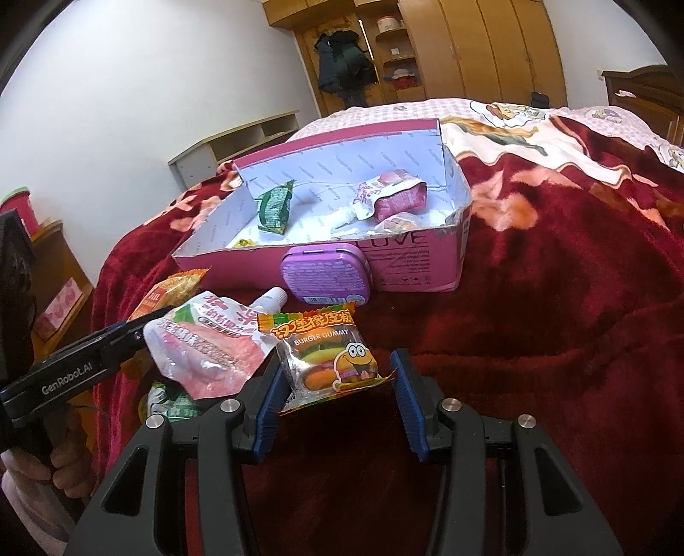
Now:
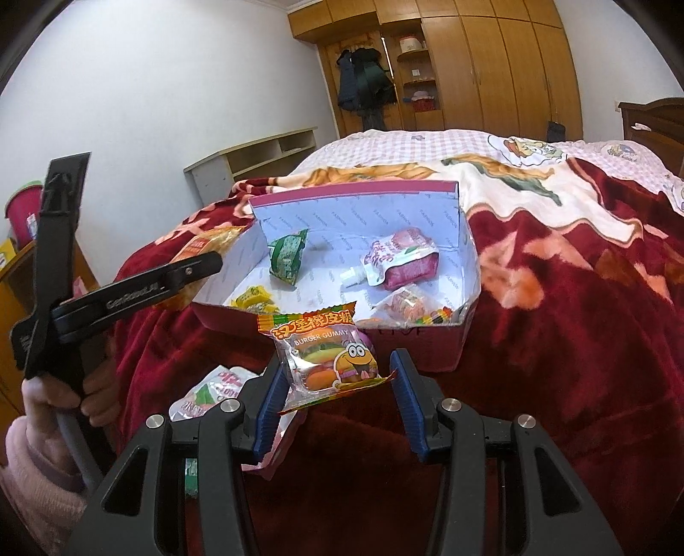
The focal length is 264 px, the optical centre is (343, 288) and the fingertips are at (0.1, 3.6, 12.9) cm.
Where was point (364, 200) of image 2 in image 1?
[348, 146]
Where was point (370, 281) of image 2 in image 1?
[360, 216]
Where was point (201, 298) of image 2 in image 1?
[190, 256]
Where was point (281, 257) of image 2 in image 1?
[269, 208]
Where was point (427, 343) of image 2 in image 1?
[424, 253]
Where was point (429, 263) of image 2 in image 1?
[418, 195]
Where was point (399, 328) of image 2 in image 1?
[393, 235]
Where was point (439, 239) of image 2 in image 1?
[426, 178]
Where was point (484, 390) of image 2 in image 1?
[488, 313]
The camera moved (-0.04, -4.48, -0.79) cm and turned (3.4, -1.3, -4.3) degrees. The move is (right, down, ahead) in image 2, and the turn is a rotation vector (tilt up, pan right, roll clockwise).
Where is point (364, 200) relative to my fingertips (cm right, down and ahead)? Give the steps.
In image 1: (348, 146)
Lens distortion: too large to triangulate
Depth ≈ 28.7 cm
Right of the camera ≈ 2.4 cm
Down from the camera ≈ -9.9 cm
Offset = (right, down, depth) - fingertips = (2.4, -9.9, 28.7) - (0.1, 3.6, 12.9) = (2.3, -13.5, 15.8) cm
Between the fingers? no
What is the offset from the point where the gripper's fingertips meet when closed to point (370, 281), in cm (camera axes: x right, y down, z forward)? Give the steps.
In image 1: (360, 216)
Lens distortion: small
With the camera's turn undone = (360, 216) rotated by (-3.4, 1.3, 4.3) degrees = (370, 234)
Parallax in y = 234 - 281 = -47 px
Pixels from centre = 234 - 288 = -54 px
Depth = (focal length × move down - pixels from centre × move ahead) / parallax = (264 × (-4.48) - (-54) × (-0.79)) / (-47) = (-1182.72 - 42.66) / (-47) = -1225.38 / (-47) = 26.1 cm
Right of the camera = (x - centre x) × depth / focal length = (370 - 343) × 26.1 / 264 = 2.7 cm
Down from the camera = (y - centre y) × depth / focal length = (281 - 288) × 26.1 / 264 = -0.7 cm
Offset = (right, down, depth) - fingertips = (2.7, -0.7, 26.1) - (0.1, 3.6, 12.9) = (2.6, -4.3, 13.2) cm
Between the fingers? no
